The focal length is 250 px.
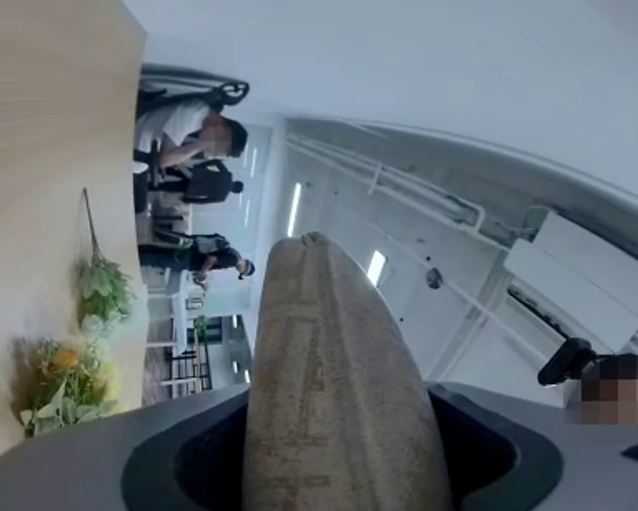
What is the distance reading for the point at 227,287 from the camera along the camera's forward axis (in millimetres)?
6030

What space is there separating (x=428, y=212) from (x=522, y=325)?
123.9 centimetres

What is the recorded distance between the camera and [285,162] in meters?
5.294

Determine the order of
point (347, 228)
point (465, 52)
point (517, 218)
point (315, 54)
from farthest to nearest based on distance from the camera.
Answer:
point (347, 228) > point (517, 218) > point (315, 54) > point (465, 52)

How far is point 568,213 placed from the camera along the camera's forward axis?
1321mm

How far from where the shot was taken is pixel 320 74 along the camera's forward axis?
82.2 centimetres

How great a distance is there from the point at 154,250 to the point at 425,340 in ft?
11.013

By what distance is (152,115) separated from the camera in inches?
45.31

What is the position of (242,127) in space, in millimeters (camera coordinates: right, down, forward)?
(-484, -791, 1444)

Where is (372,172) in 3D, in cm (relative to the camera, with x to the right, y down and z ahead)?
(63.8, -102.2, 292.3)

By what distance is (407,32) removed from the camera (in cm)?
33.7

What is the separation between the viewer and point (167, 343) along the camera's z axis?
2.587 metres

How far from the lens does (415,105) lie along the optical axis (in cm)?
88.8

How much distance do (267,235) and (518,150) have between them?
5.432m

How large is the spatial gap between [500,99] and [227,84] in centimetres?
150.4

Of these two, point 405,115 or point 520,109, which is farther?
point 405,115

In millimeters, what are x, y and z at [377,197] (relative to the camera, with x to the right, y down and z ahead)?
(924, -942, 3880)

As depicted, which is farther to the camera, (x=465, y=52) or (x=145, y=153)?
(x=145, y=153)

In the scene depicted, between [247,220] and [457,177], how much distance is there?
14.457ft

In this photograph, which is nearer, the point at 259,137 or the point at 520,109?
the point at 520,109

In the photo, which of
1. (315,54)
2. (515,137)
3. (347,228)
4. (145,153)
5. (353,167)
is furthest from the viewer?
(347,228)

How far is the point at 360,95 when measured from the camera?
1035 millimetres

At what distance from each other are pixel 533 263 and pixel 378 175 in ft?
6.021
